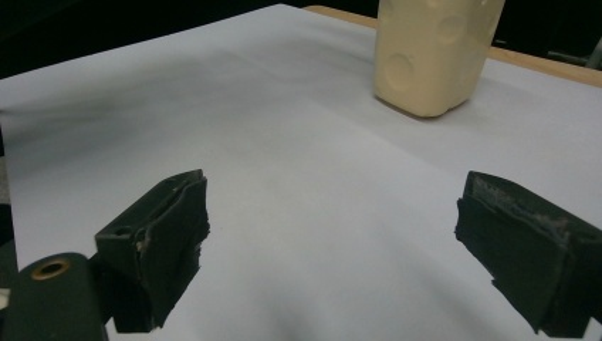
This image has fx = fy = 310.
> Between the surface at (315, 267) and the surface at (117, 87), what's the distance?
Roughly 36 cm.
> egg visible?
No
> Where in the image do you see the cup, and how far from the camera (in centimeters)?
(433, 57), 25 cm
